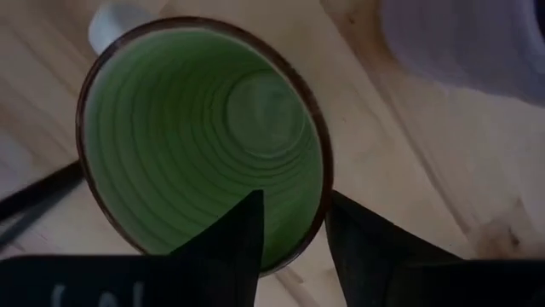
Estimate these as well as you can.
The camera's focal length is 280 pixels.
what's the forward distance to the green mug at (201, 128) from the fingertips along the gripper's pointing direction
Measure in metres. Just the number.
0.052
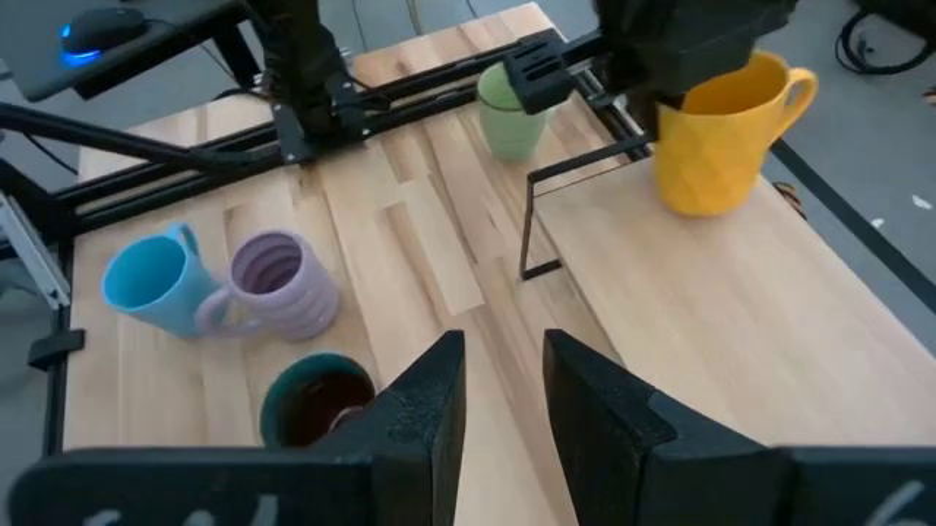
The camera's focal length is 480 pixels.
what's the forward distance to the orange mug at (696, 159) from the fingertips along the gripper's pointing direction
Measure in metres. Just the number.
0.247
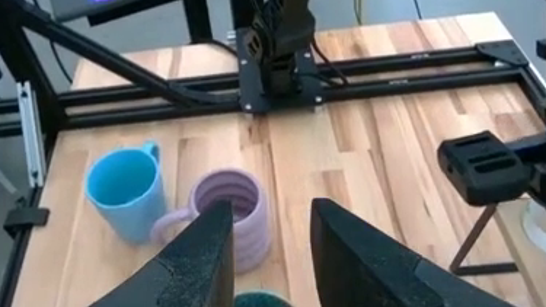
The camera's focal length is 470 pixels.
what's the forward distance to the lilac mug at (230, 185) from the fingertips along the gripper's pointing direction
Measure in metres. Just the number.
0.391
